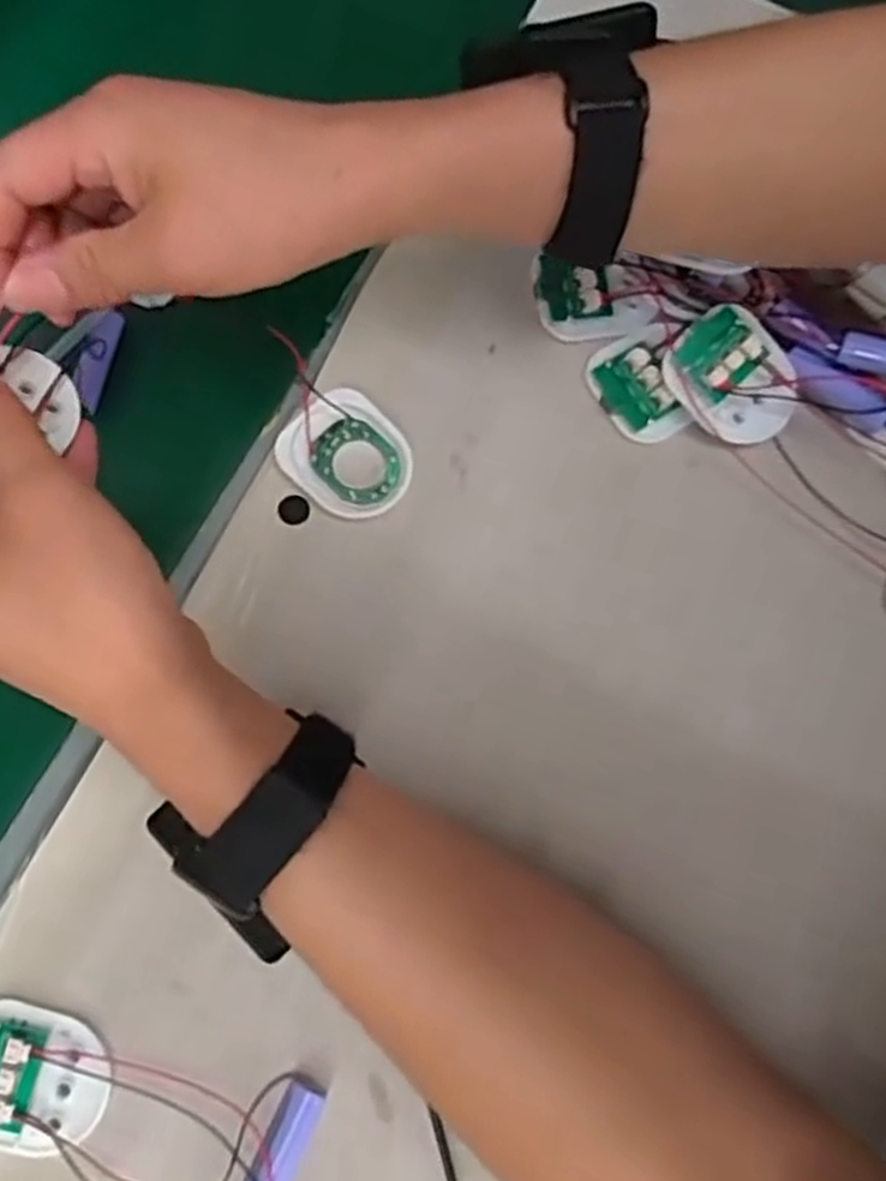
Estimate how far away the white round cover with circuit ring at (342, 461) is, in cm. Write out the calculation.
Edges: (299, 411), (396, 504)
Actual size ≈ 5.7 cm
Size in pixels = sqrt((396 - 299)^2 + (504 - 411)^2) = 134 px
Focal length ≈ 940 px
Distance from the camera = focal length * actual size / size in pixels = 940 * 5.7 / 134 = 40.0 cm
